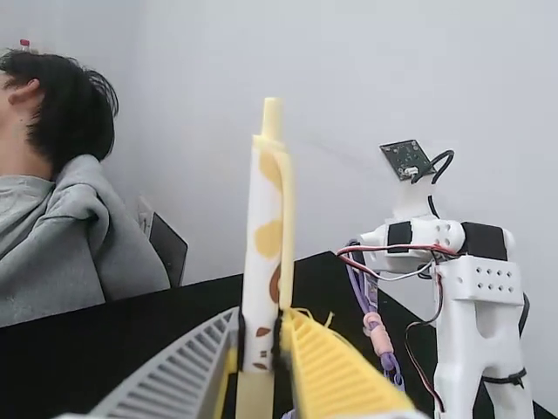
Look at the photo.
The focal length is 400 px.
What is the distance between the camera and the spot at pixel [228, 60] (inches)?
40.6 inches
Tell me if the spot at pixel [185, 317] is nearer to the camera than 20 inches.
No
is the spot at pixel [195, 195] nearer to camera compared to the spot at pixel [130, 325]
No
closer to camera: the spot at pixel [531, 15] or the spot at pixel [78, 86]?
The spot at pixel [531, 15]
